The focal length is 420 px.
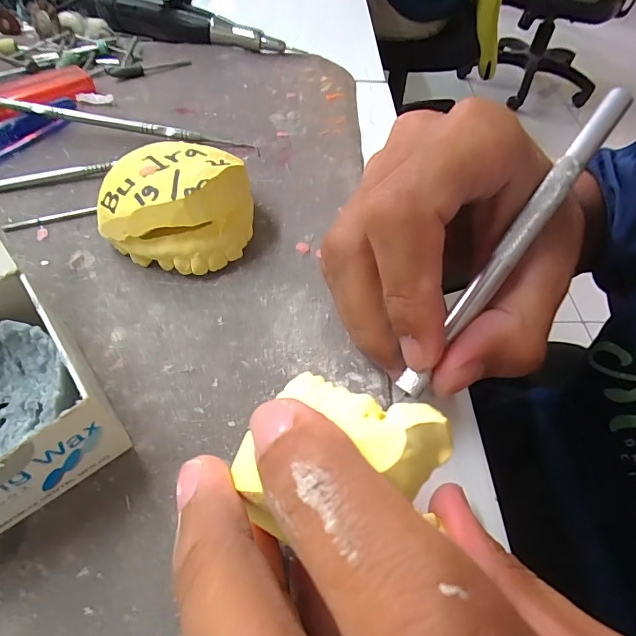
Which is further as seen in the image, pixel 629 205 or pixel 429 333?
pixel 629 205

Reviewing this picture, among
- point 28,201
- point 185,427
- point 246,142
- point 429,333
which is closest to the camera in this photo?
point 429,333

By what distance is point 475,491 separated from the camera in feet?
0.444

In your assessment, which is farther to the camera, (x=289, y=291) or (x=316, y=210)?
(x=316, y=210)

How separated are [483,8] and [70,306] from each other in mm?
1290

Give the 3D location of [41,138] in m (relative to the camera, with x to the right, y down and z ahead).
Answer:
(-0.145, -0.094, 0.222)

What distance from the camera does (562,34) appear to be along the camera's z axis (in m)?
2.040

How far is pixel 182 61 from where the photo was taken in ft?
0.939

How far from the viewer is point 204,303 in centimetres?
16.8

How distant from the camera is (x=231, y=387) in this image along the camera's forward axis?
0.148 meters

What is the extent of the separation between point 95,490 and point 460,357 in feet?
0.372

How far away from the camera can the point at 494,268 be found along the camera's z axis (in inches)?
5.00

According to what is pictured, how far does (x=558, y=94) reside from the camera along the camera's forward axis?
6.538 ft

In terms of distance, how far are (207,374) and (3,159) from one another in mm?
169

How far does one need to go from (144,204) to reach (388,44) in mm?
1259

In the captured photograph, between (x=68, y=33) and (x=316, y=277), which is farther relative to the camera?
(x=68, y=33)

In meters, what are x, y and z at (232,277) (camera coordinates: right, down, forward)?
(-0.036, -0.017, 0.177)

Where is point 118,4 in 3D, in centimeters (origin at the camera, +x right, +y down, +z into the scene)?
(-13.9, -21.9, 29.4)

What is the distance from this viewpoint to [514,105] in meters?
1.736

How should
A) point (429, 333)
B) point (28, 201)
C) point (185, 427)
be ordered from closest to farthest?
point (429, 333) < point (185, 427) < point (28, 201)

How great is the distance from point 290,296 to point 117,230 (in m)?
0.072

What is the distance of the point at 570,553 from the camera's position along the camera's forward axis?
0.270m

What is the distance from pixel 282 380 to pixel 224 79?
8.73 inches
